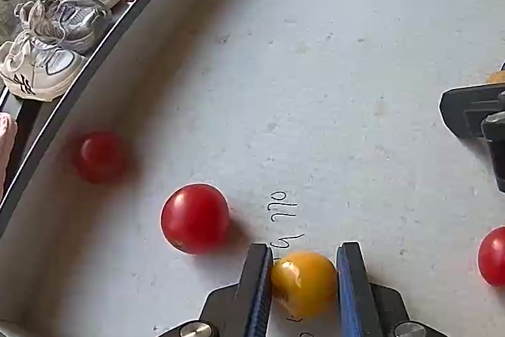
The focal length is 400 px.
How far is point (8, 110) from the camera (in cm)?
67.6
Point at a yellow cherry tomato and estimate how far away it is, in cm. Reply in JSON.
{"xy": [303, 283], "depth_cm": 11.0}
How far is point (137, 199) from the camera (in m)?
0.146
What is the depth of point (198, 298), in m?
0.126
